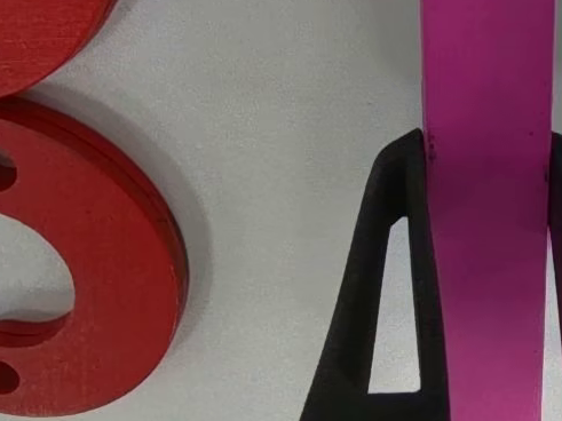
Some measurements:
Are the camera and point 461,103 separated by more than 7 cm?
Yes.

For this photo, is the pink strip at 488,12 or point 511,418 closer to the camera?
The pink strip at 488,12.

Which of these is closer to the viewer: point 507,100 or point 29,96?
Point 507,100.

